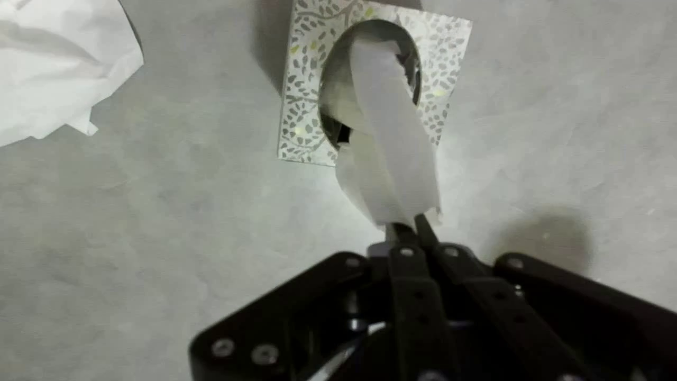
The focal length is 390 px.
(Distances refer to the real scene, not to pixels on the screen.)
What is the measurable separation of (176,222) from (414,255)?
0.392 m

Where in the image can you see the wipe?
[391, 143]

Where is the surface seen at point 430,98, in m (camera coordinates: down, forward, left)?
(-0.062, 0.257, -0.061)

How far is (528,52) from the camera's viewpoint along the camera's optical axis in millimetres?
374

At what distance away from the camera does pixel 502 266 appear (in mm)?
121

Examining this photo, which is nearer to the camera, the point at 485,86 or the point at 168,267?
the point at 485,86

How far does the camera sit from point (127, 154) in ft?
1.368

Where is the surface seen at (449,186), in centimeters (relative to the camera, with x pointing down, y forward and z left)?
(-0.7, 43.7, -12.5)

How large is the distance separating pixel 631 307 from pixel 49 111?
44.2cm

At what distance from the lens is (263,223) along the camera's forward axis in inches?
17.95

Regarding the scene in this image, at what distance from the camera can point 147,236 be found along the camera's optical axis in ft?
1.515

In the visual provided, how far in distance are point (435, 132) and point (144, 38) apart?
0.288m

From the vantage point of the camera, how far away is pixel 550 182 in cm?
43.6

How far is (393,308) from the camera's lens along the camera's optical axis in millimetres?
93

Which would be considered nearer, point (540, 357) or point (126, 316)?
point (540, 357)

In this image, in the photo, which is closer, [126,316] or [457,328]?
[457,328]

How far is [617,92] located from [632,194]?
0.127 meters

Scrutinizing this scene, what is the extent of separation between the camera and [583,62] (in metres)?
0.378
